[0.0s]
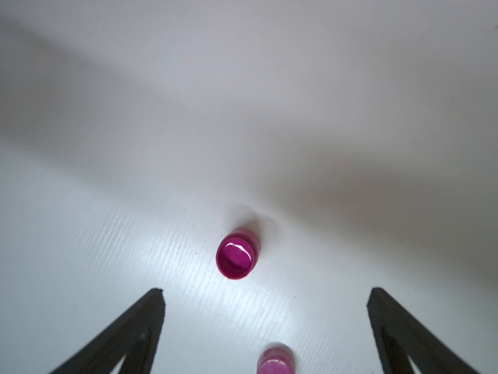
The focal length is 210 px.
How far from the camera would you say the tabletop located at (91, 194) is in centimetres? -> Depth: 21 cm.
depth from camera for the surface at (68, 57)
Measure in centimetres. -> I'd estimate 22 cm.
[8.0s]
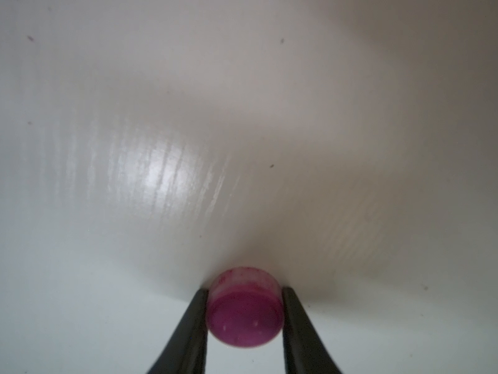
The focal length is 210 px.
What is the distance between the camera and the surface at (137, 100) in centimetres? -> It's about 6 cm away.
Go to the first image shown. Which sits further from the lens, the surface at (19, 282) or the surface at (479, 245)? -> The farther one is the surface at (19, 282).
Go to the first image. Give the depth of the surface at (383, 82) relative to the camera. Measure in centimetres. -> The depth is 19 cm.
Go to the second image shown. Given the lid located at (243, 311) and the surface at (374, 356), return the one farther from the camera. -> I'd go with the surface at (374, 356).
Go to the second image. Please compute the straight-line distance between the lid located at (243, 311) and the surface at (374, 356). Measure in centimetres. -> 9 cm or so.
